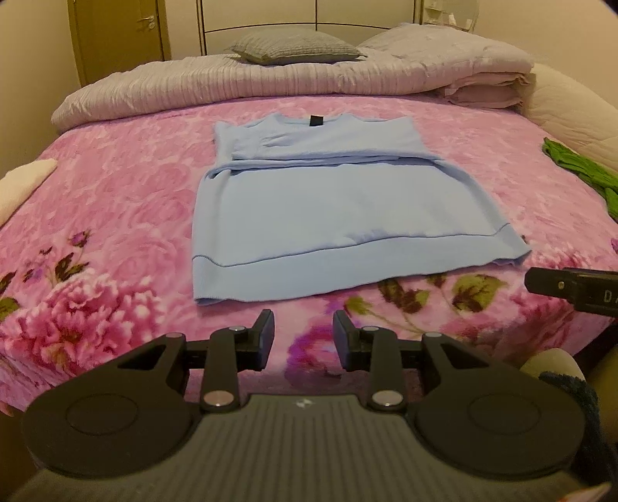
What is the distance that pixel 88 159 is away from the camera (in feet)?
1.855

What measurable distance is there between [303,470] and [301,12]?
7.083 feet

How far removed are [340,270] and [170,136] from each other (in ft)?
1.881

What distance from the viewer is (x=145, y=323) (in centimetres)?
24.7

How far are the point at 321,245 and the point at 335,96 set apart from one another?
0.664 meters

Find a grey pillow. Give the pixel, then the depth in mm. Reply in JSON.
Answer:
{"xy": [297, 48], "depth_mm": 765}

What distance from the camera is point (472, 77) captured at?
0.760 metres

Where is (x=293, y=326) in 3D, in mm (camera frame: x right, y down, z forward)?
(-11, 72, 258)

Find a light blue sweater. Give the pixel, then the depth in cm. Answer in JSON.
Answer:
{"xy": [294, 216], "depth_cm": 36.5}

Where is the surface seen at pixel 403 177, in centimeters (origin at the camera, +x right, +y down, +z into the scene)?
(16.0, -11.7, 44.3)

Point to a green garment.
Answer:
[579,174]

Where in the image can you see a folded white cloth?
(23,185)

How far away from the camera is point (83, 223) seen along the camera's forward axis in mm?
367

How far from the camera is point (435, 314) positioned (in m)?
0.262

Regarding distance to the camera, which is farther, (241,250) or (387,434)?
(241,250)

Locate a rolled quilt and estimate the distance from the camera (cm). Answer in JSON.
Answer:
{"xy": [232, 81], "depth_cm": 74.2}

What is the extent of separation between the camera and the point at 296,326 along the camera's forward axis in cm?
25.8

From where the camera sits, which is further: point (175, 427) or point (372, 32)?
point (372, 32)

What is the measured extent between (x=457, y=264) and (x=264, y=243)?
0.229 metres

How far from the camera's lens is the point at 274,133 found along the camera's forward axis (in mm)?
548

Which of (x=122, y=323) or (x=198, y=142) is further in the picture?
(x=198, y=142)

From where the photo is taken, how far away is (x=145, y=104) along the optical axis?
74.1 cm

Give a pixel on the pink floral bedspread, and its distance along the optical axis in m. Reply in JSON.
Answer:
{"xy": [116, 185], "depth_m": 0.453}
